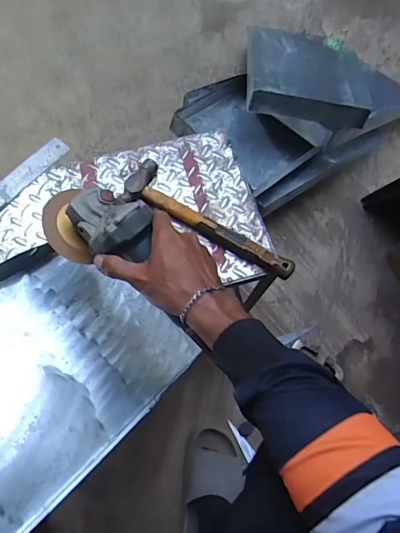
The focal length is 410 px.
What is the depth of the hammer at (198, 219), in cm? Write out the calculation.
Edge pixels: (126, 179), (295, 265)
True size across the view ≈ 31.8 cm
Size in pixels = √((295 - 126)² + (265 - 179)²) = 190 px
Distance from the camera = focal length × true size / size in pixels = 410 × 31.8 / 190 = 68.6 cm
